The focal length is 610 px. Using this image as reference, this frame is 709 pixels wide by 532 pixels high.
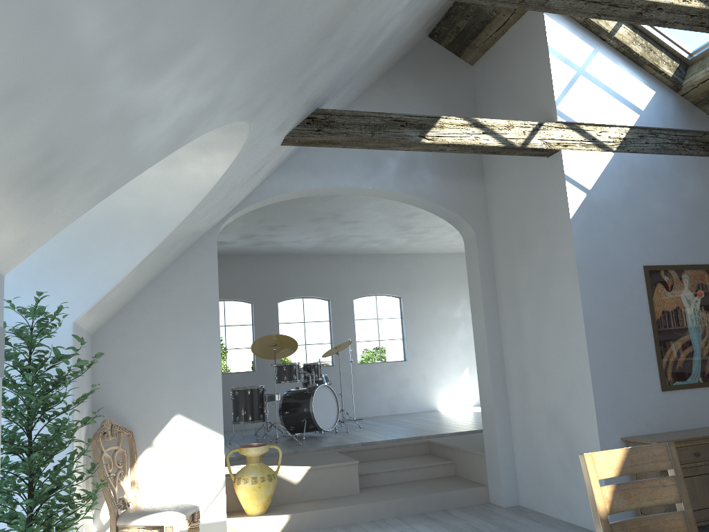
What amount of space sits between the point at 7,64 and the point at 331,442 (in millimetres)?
6917

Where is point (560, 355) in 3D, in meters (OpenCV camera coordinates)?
(1.75, 0.76, 5.22)

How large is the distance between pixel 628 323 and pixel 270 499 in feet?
11.4

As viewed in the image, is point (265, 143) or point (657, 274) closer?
point (265, 143)

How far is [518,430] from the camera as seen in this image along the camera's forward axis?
5.85 meters

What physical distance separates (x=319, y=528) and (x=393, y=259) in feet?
21.6

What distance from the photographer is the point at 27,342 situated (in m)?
3.11

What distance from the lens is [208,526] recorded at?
5.01m

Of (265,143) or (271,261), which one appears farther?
(271,261)

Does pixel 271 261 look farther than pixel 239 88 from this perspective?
Yes

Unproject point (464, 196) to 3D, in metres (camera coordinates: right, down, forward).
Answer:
(1.13, -0.71, 6.27)

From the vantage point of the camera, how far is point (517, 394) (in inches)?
231

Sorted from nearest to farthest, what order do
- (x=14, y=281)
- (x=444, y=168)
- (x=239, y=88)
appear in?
(x=239, y=88)
(x=14, y=281)
(x=444, y=168)

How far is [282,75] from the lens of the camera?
2928mm

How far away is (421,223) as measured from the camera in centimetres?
919

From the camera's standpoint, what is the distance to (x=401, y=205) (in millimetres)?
8047

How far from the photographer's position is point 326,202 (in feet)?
25.1

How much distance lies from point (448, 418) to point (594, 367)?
4925 millimetres

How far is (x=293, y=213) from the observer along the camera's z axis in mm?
8048

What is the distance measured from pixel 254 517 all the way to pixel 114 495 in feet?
4.65

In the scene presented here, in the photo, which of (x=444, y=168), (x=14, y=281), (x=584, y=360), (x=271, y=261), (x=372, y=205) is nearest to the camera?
(x=14, y=281)

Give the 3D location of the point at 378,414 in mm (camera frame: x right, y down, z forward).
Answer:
(425, 2643, 10927)

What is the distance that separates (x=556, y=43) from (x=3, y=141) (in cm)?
499
